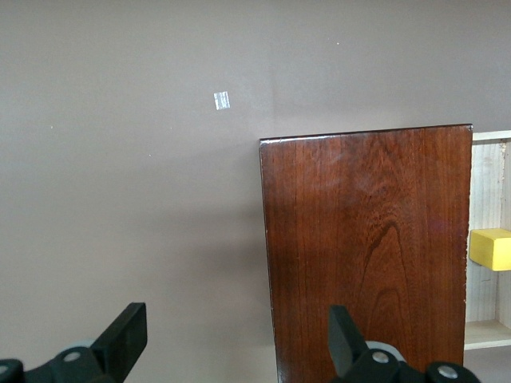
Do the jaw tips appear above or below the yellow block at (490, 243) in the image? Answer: below
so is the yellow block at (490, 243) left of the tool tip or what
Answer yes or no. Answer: no
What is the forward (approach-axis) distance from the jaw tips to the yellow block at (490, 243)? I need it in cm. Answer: approx. 28 centimetres
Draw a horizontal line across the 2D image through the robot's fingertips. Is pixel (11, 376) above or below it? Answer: below
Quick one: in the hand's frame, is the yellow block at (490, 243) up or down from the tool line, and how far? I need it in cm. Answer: down by 3 centimetres
